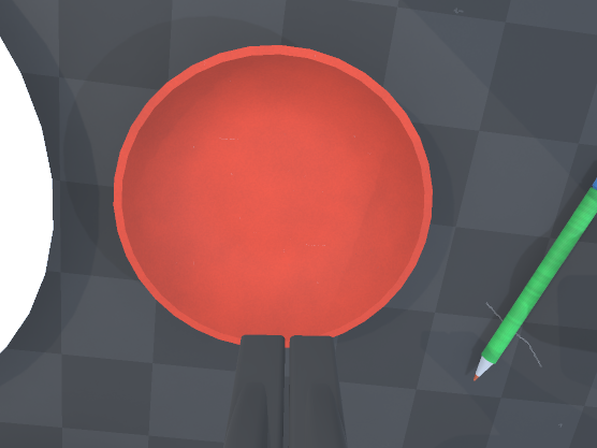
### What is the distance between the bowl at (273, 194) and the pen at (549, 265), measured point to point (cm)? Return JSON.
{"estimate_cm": 12.3}

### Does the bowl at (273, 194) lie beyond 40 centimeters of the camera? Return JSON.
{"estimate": false}

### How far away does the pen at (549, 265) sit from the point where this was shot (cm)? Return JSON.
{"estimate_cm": 23.9}

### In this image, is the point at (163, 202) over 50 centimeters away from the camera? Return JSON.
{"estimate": false}

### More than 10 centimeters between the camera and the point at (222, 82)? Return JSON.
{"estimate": true}

